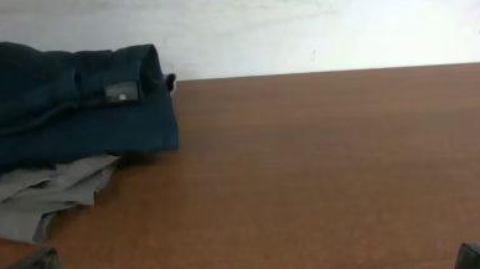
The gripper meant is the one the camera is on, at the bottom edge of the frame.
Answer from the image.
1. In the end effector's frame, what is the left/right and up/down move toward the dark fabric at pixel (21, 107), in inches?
8.7 in left, 3.0 in down
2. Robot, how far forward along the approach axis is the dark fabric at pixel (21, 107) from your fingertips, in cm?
26.6 cm
